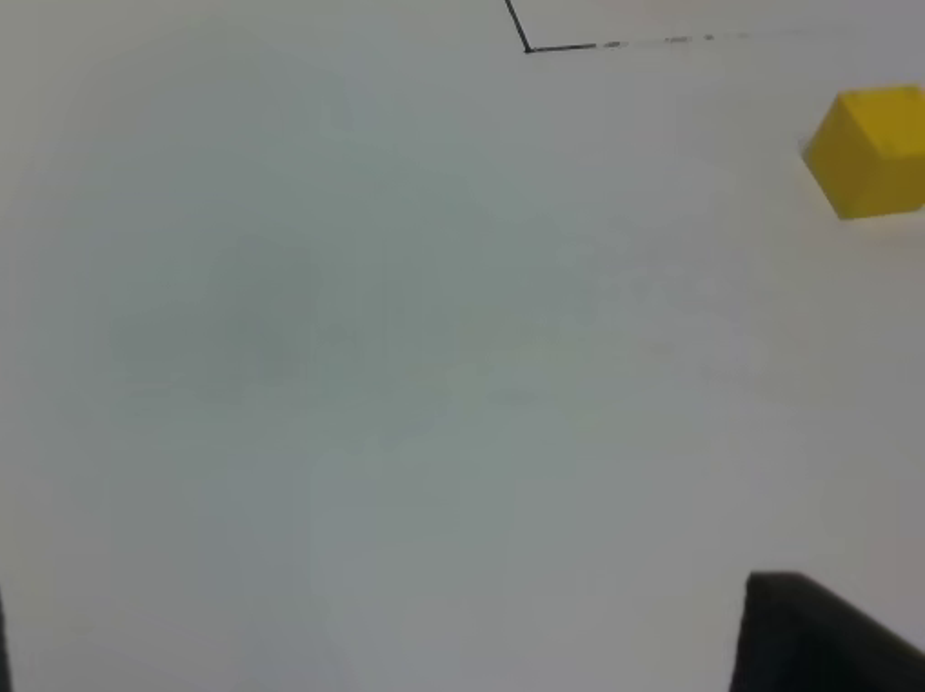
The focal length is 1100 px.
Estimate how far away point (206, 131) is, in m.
0.47
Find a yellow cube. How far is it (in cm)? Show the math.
Pixel: (865, 151)
Endpoints: (865, 91), (865, 217)
Size in the image = 217 − 91 = 126 px
True size ≈ 5.0 cm
Distance = focal length × true size / size in the image = 1100 × 5.0 / 126 = 43.7 cm
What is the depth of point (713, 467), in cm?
38.2
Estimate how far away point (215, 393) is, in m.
0.40
